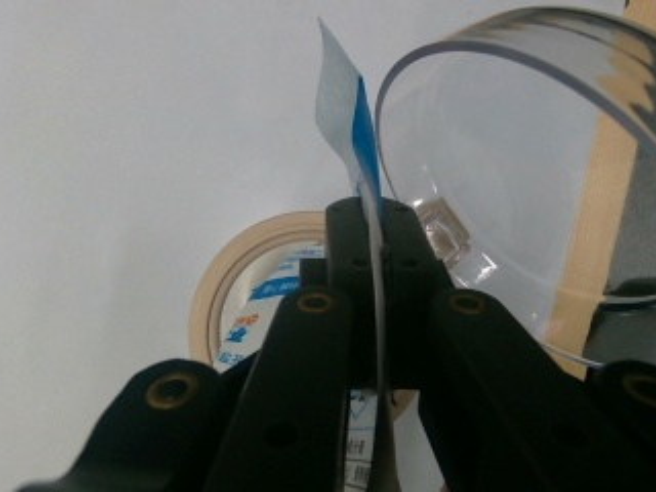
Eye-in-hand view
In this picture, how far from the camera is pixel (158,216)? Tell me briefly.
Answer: The camera sees pixel (158,216) at a depth of 24 cm.
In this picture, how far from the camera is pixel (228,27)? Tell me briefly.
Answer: The camera sees pixel (228,27) at a depth of 24 cm.
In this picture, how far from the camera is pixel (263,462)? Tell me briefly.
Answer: The camera sees pixel (263,462) at a depth of 5 cm.
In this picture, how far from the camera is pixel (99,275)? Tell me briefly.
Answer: The camera sees pixel (99,275) at a depth of 24 cm.
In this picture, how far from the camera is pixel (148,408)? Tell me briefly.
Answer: The camera sees pixel (148,408) at a depth of 6 cm.
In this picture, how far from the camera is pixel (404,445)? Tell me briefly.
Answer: The camera sees pixel (404,445) at a depth of 24 cm.
